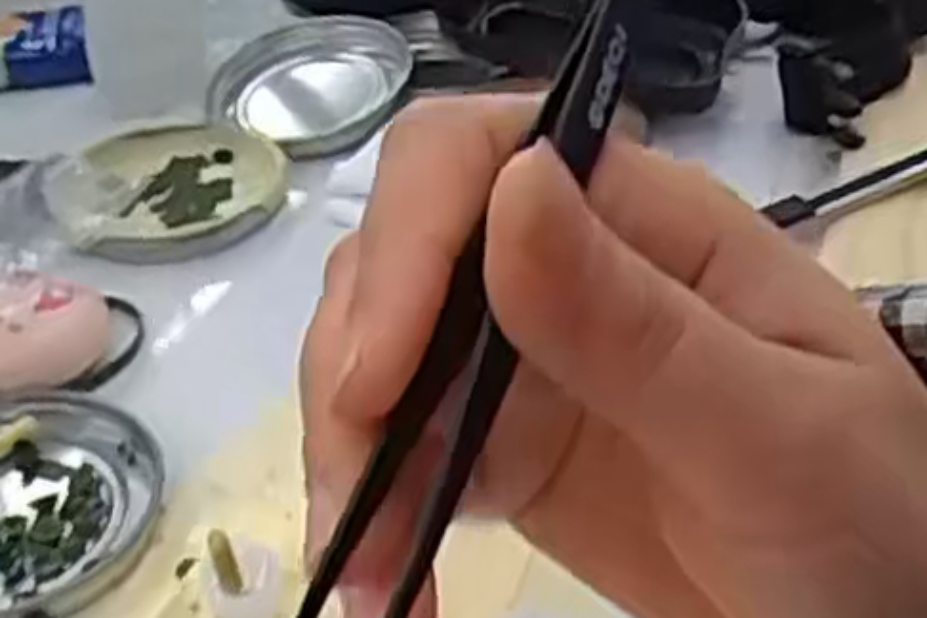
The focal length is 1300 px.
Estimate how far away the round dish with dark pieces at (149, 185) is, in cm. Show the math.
Edges: (45, 204), (288, 170)
True size ≈ 8.5 cm
Size in pixels = √((288 − 45)² + (204 − 170)²) = 245 px
Depth = focal length × true size / size in pixels = 1300 × 8.5 / 245 = 45.1 cm
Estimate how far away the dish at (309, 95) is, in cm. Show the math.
Edges: (208, 87), (407, 87)
True size ≈ 7.6 cm
Size in pixels = 407 − 208 = 199 px
Depth = focal length × true size / size in pixels = 1300 × 7.6 / 199 = 49.6 cm
